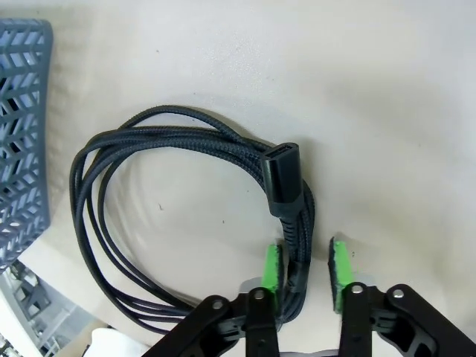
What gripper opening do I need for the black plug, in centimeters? 1.8
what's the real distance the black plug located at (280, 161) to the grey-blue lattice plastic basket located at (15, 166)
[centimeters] 19.8
